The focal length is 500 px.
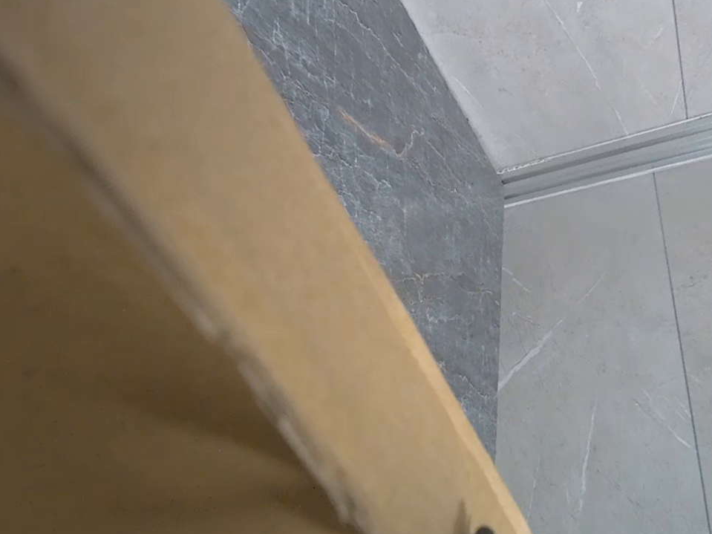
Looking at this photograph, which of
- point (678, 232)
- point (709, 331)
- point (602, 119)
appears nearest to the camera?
point (709, 331)

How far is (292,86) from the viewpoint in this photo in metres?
0.31

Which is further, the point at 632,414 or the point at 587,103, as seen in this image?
the point at 587,103

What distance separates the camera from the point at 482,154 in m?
0.55

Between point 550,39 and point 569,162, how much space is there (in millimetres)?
163

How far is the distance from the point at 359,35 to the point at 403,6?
0.307 ft

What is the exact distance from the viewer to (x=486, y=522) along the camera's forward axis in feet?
0.31

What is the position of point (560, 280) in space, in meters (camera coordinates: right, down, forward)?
(0.244, 0.016, 0.560)

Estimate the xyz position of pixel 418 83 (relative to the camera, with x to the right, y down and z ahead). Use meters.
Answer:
(0.057, -0.153, 0.444)

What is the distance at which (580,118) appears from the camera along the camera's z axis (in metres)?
0.55

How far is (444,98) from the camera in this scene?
48.6cm

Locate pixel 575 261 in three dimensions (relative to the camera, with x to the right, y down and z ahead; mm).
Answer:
(262, -6, 558)

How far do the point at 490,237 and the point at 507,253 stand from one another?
0.334 feet

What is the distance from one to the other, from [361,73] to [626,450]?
399 millimetres

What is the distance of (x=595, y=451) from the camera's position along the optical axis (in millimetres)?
457

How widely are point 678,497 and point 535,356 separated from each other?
0.19m

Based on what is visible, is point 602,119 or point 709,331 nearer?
point 709,331

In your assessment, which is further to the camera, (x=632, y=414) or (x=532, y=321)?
(x=532, y=321)

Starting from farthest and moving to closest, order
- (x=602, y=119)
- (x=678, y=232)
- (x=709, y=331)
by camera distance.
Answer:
(x=602, y=119) > (x=678, y=232) > (x=709, y=331)

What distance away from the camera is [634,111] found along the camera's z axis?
51.8cm

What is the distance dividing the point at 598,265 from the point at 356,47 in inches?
14.04

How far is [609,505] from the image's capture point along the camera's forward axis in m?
0.43

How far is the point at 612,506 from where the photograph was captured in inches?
16.84
